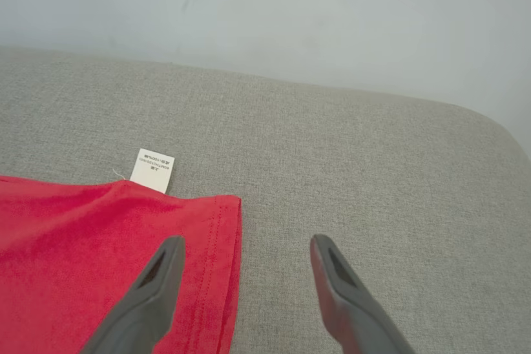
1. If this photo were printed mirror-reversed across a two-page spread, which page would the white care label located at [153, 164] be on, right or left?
right
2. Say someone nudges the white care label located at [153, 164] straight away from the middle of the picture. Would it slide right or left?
left
